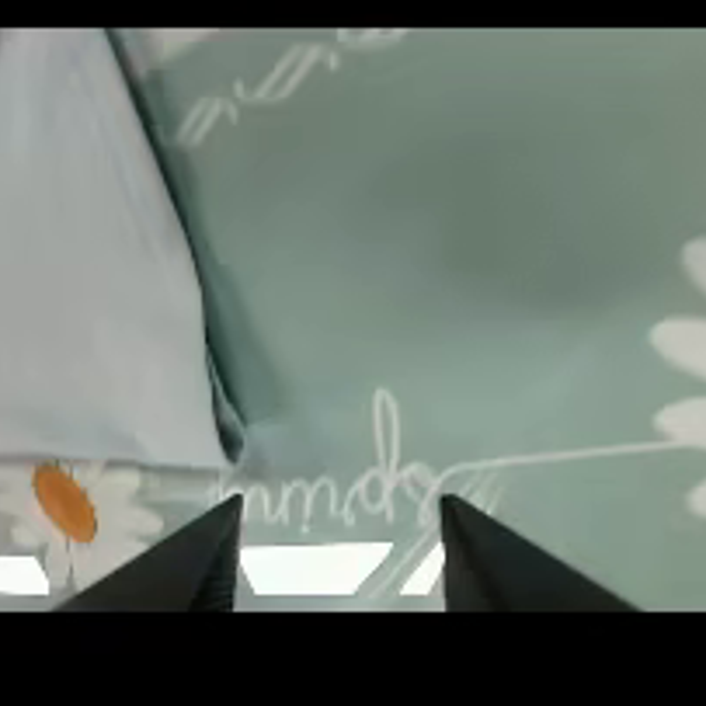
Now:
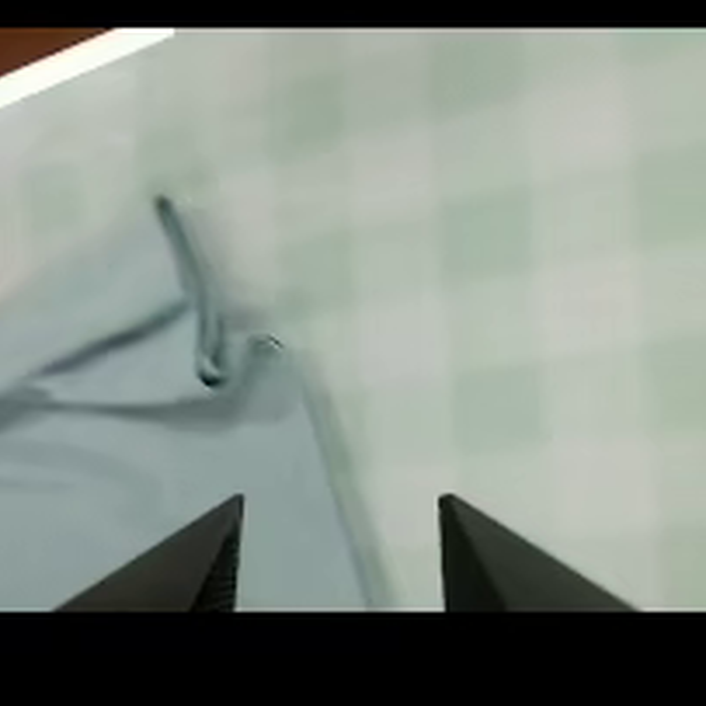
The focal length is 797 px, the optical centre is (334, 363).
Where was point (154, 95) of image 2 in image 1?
out of view
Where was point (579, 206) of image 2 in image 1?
out of view
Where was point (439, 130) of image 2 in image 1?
out of view
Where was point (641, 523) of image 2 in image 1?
out of view
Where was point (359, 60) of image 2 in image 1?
out of view
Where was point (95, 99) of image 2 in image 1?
out of view
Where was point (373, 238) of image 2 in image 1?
out of view
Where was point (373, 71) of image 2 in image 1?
out of view
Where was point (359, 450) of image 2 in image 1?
out of view
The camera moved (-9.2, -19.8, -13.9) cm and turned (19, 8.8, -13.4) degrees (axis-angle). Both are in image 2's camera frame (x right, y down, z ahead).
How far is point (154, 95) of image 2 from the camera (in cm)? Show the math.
Match in image 1: out of view, so can't triangulate
Depth by eye: about 42.7 cm
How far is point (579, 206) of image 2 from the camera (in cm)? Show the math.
Match in image 1: out of view, so can't triangulate
Depth by eye: about 33.1 cm
